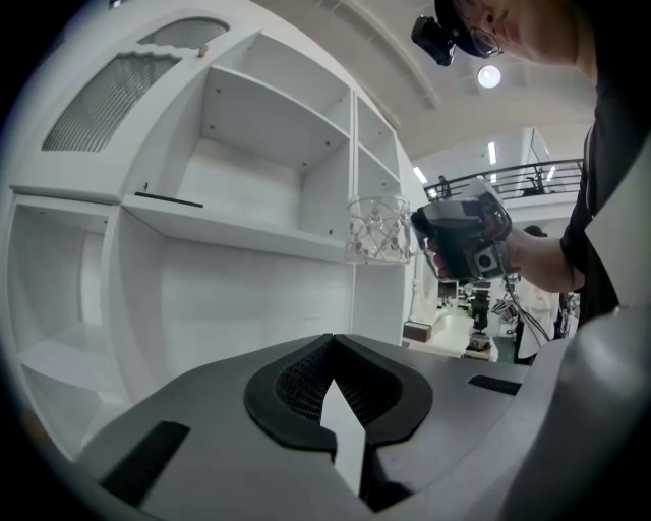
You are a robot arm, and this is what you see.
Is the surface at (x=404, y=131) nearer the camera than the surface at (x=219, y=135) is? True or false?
False
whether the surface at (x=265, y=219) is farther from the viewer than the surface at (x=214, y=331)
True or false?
True
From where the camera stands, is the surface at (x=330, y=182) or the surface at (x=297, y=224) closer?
The surface at (x=330, y=182)
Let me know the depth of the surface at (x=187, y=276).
31.9 centimetres
